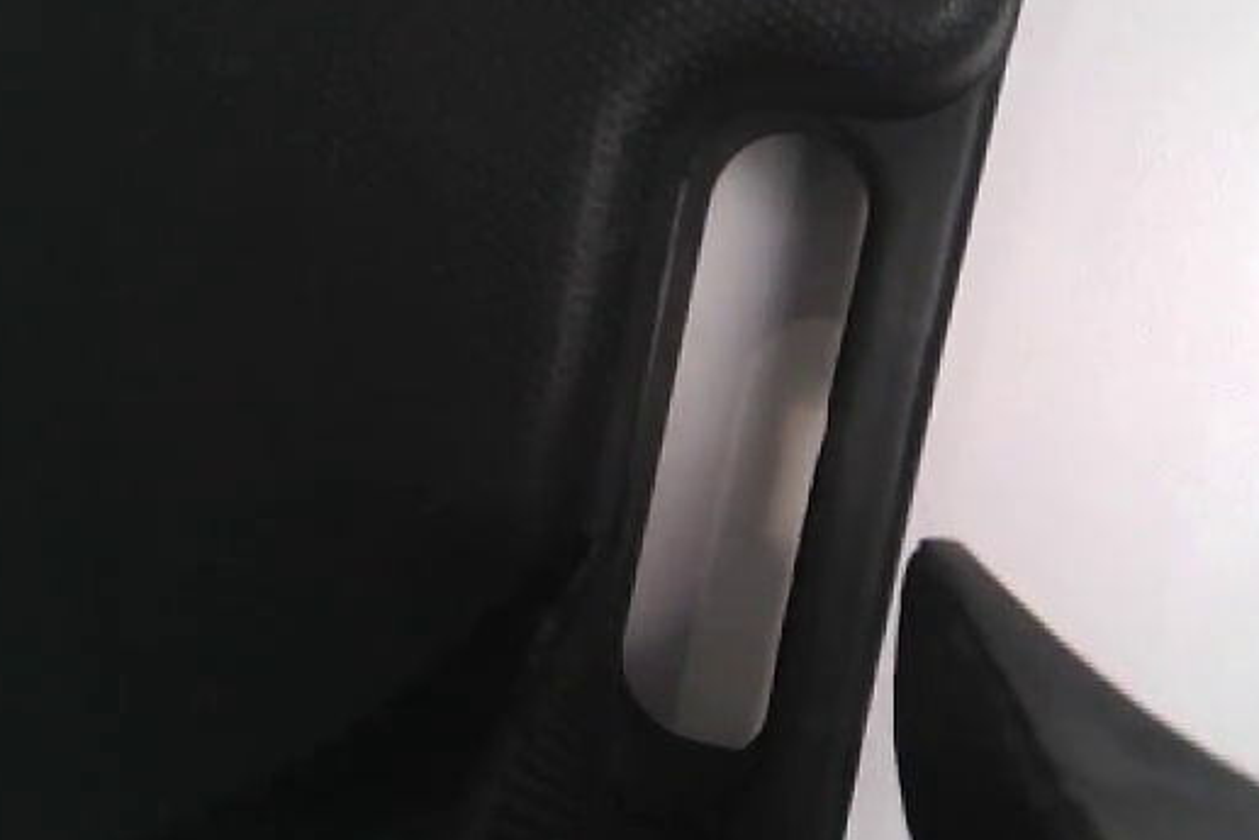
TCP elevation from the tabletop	8.3 cm
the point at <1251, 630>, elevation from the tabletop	0.0 cm
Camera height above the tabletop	20.1 cm
